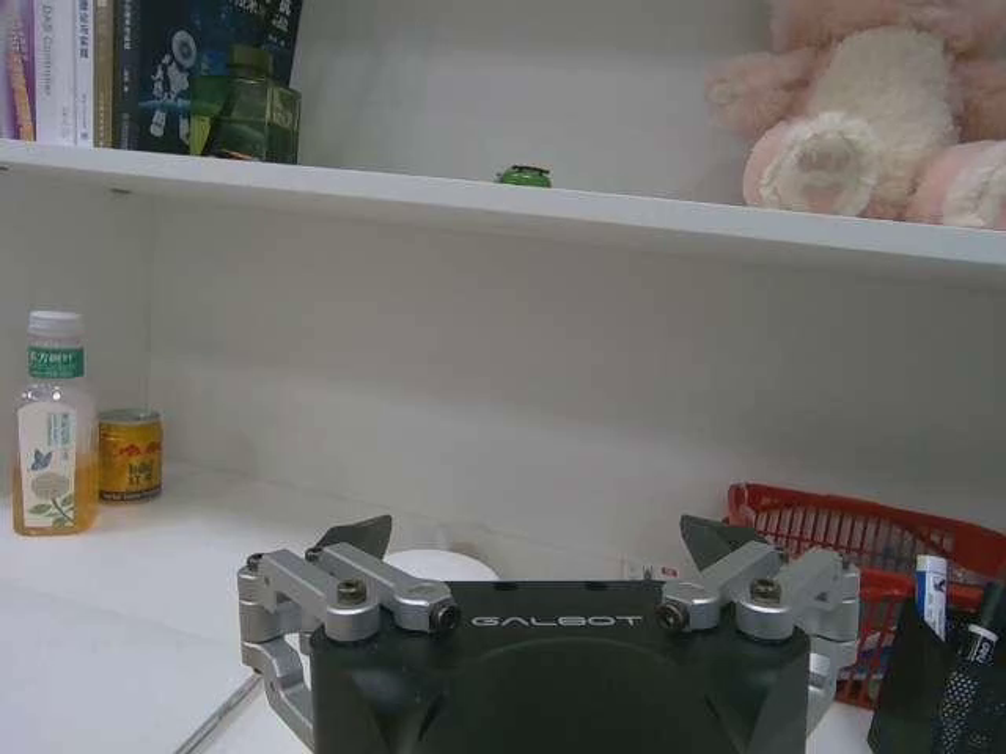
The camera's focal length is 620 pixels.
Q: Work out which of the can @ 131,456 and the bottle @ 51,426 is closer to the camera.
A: the bottle
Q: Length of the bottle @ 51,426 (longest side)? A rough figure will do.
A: 21 cm
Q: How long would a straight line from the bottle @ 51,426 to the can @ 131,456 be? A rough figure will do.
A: 10 cm
